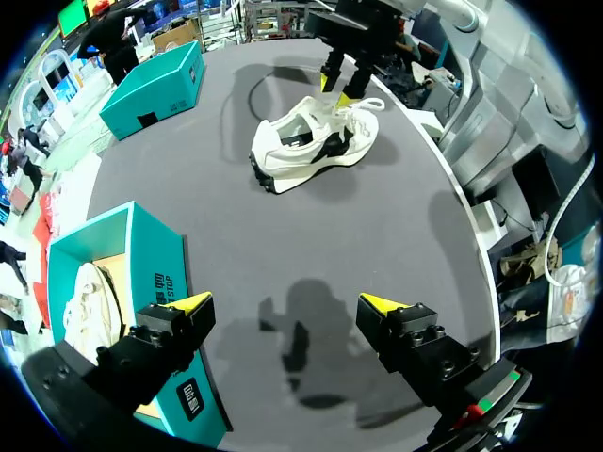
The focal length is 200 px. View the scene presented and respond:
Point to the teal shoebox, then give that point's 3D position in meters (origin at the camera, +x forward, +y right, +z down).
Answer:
[164, 264], at (0.233, -0.184, 0.054)

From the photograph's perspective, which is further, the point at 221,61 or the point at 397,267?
the point at 221,61

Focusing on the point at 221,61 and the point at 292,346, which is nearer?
the point at 292,346

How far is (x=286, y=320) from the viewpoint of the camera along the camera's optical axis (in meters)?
0.274

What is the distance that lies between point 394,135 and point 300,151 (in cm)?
30.4

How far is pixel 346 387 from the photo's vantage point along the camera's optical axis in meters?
0.232

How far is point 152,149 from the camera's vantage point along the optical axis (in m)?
0.394

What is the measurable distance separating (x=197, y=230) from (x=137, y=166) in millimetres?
289

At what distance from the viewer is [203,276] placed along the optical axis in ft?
0.958

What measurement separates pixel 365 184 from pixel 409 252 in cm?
15.5

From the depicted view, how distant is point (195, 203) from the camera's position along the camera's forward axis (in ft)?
1.112

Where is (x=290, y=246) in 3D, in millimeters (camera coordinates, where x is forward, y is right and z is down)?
(316, -8, 33)

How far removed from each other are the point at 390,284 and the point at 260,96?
550mm

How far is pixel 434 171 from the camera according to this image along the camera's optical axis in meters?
0.393

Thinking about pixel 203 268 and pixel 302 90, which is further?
pixel 302 90

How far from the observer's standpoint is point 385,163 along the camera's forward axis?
38.8cm

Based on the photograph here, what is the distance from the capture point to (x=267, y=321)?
0.272 metres

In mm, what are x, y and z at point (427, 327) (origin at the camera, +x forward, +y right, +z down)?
(63, 56, 43)
